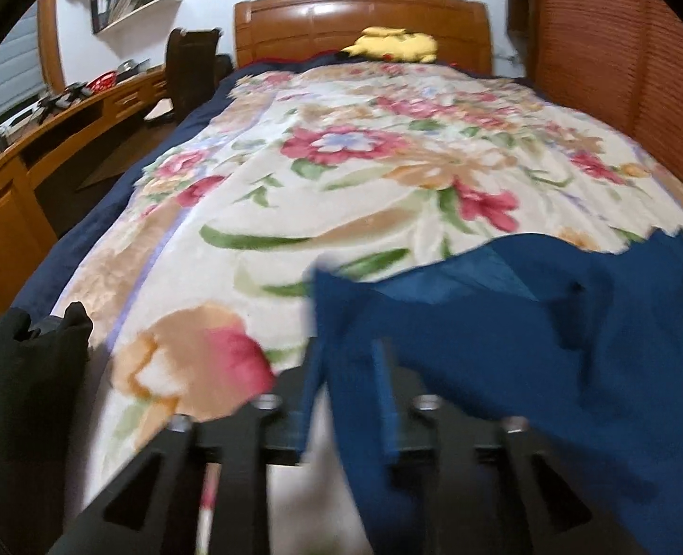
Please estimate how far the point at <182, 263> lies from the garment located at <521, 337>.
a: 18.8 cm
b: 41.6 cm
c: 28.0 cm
c: 28.0 cm
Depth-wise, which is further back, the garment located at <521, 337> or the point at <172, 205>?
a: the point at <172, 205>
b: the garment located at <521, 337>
a: the point at <172, 205>
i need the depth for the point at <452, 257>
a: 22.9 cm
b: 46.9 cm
a: 22.9 cm
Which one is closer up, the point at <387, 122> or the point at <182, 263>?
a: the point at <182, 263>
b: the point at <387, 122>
a: the point at <182, 263>
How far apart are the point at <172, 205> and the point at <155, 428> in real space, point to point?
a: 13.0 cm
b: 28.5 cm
b: 28.5 cm
